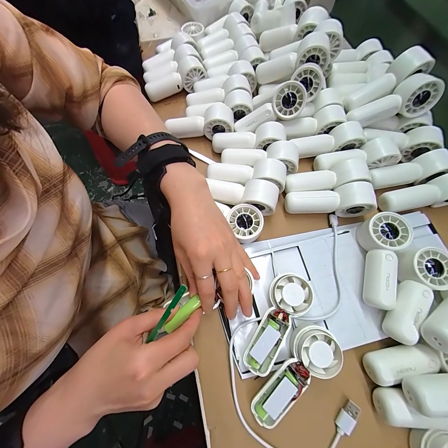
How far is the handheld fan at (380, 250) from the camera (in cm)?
23.9
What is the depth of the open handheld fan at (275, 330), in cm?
22.5
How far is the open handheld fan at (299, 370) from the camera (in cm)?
21.0
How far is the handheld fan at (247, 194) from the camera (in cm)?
27.9
